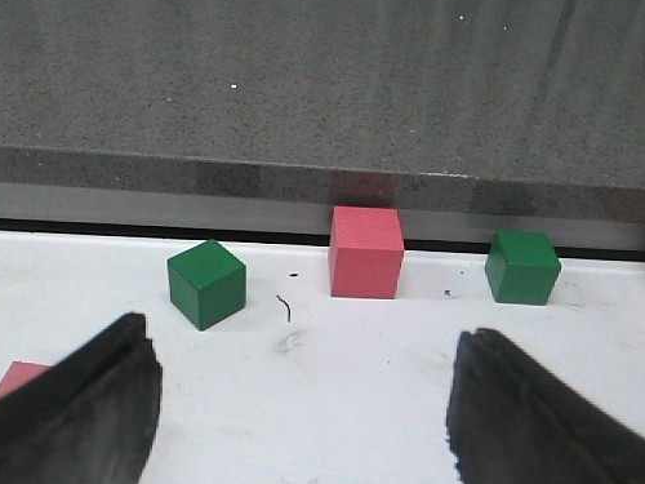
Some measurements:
Checking the spot at pixel (87, 434) against the spot at pixel (568, 329), the farther from the camera turns out to be the spot at pixel (568, 329).
Looking through the camera, the spot at pixel (526, 271) is about 569 millimetres away.
The spot at pixel (214, 180) sits 584 millimetres from the camera.
